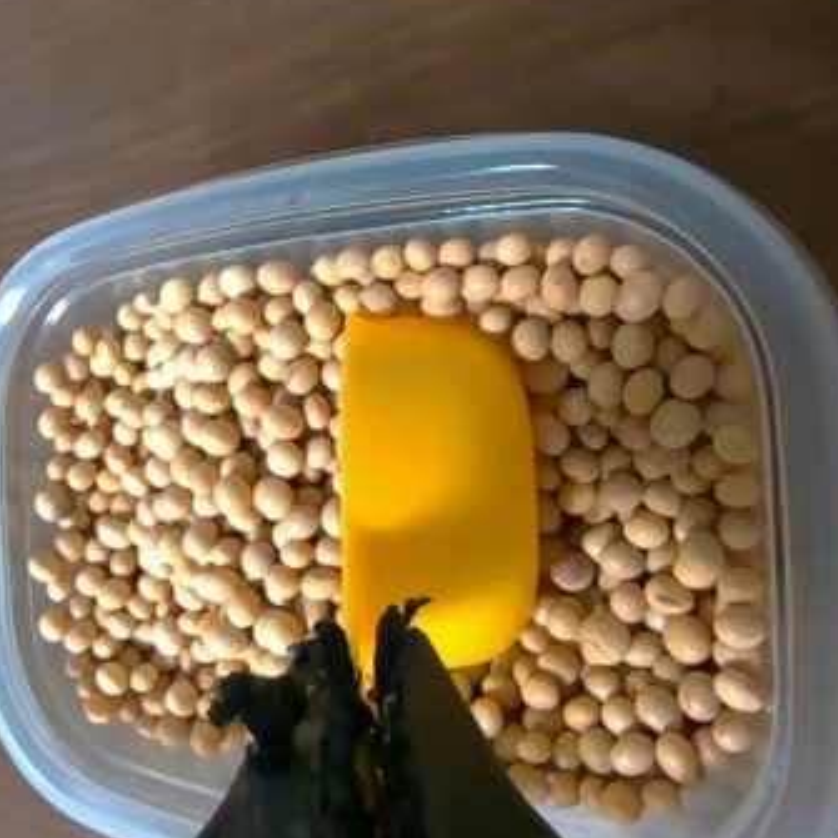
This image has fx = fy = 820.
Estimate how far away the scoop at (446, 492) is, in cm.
13.0
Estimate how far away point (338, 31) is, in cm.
20.7
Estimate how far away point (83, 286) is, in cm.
16.2
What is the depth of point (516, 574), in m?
0.13
